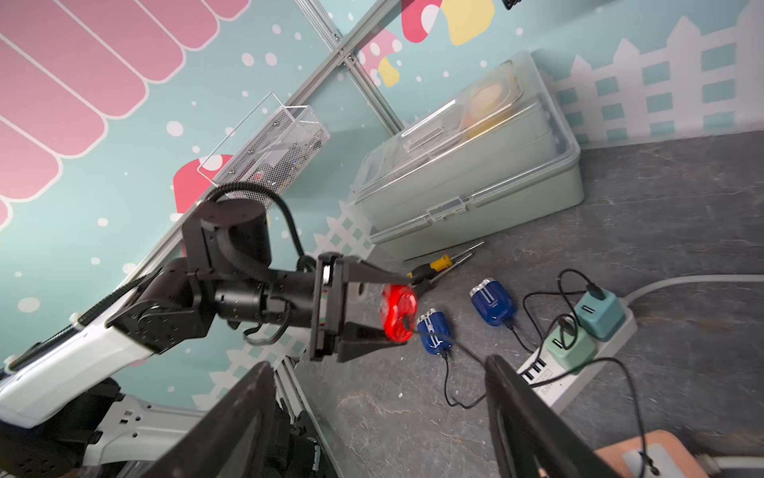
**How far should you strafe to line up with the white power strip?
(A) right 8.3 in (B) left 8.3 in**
A

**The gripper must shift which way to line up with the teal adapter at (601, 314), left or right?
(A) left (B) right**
B

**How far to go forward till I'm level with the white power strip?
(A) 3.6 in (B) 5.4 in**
B

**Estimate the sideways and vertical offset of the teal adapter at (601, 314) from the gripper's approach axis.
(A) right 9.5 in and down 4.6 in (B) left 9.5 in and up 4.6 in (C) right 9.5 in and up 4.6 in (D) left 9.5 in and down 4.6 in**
A

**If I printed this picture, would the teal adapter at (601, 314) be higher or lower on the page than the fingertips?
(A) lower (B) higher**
B

